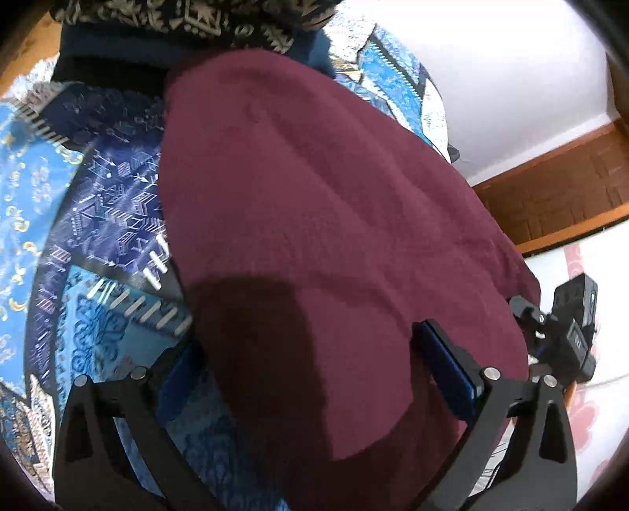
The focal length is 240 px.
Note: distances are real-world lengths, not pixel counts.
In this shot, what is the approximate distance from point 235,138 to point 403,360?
0.136 meters

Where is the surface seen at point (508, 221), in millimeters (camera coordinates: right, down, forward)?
(1532, -254, 1460)

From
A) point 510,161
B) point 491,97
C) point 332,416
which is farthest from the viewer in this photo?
point 510,161

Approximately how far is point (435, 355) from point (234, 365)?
8.5 cm

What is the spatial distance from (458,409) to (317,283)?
7.7cm

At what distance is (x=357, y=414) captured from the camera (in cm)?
8.5

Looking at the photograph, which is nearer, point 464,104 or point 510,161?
point 464,104

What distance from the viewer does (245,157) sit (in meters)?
0.103

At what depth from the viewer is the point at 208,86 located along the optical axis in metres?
0.106

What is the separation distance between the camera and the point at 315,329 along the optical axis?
3.65 inches

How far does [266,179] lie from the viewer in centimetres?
10.3

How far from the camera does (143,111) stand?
0.137 meters

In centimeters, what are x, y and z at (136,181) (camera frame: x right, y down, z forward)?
(-11.9, -4.8, 12.2)

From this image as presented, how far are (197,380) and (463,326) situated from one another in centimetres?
14.8

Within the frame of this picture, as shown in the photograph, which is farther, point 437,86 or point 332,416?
point 437,86

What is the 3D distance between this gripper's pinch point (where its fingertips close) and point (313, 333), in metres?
0.039

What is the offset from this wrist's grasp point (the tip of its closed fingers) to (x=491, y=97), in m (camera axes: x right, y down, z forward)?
(1.184, -1.084, 0.905)

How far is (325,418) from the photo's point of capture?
8.1cm

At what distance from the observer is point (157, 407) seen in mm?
51

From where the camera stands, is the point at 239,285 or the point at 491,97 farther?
the point at 491,97

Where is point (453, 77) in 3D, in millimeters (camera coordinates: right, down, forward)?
(847, -1087, 1006)

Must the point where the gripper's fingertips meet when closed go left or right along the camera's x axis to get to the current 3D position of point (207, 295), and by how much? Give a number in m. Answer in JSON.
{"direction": "left", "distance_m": 0.046}

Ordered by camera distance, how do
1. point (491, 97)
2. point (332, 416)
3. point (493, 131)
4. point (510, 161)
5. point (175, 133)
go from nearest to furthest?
point (332, 416)
point (175, 133)
point (491, 97)
point (493, 131)
point (510, 161)

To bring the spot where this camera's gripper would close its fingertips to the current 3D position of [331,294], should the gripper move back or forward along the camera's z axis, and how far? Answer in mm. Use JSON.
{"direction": "back", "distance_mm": 31}

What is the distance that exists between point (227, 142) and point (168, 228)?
52 millimetres

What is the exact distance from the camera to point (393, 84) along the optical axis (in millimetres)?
424

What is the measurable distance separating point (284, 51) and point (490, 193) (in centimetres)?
219.9
